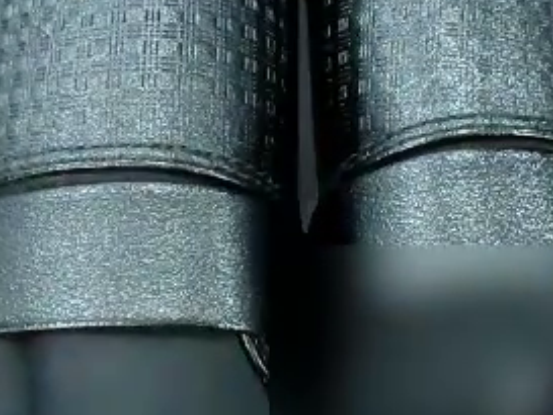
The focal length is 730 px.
Where along the depth axis is the surface at (77, 154), counting from the camera? Tell me briefly.
Around 0.108m.

What is the true 3D distance from the surface at (15, 75) to the surface at (37, 39)? Tell me briefly.
Around 0.007m, point to point.

Along the viewing direction, how far away is the surface at (363, 286)? Answer in a sentence.
The camera is 0.099m from the surface at (363, 286).

I'm checking: the surface at (15, 75) further than 0.08m from the camera?
yes

Could you tell me how far apart the surface at (367, 326) and the surface at (39, 403) really are? Answer in a sentence.
It comes to 0.049m.

Depth to the surface at (37, 39), please. Tell me briefly.
Roughly 0.112m.

Please tell me the depth of the surface at (367, 326) as seen from the camera. Tell me briefly.
Roughly 0.097m.

Distance of the surface at (39, 403) from the lens? Tell me briefly.
Looks like 0.101m.

